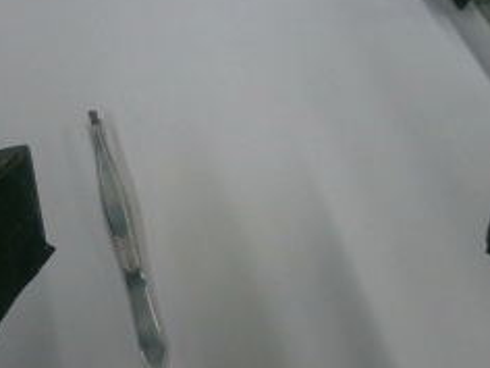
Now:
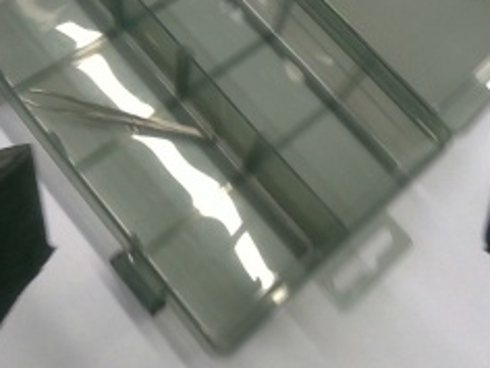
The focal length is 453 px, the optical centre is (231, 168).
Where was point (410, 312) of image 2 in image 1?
out of view
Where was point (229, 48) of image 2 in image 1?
out of view
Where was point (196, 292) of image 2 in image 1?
out of view
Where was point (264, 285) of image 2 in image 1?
out of view
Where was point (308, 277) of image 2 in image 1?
out of view
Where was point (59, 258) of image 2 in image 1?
out of view
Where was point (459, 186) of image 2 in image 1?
out of view
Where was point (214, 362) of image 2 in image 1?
out of view
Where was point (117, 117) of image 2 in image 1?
out of view
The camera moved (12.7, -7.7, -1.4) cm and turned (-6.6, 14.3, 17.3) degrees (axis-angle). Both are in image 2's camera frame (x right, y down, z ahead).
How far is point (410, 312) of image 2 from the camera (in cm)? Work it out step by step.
In image 1: out of view, so can't triangulate
Estimated depth ≈ 20.3 cm
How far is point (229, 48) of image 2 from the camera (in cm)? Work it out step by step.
In image 1: out of view, so can't triangulate
Estimated depth ≈ 23.3 cm
